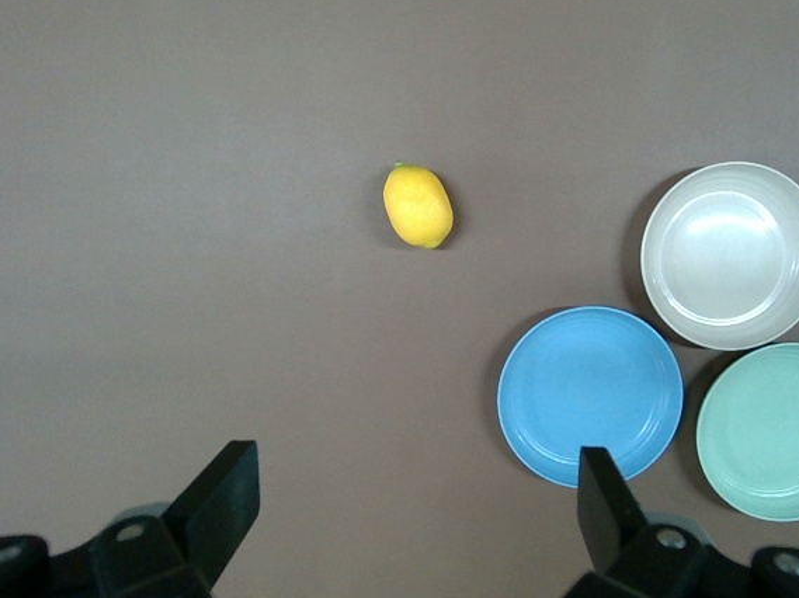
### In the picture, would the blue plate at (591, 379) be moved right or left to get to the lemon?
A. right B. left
B. left

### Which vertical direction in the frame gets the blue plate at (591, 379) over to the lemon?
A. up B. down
A. up

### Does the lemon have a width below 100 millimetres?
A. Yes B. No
A. Yes

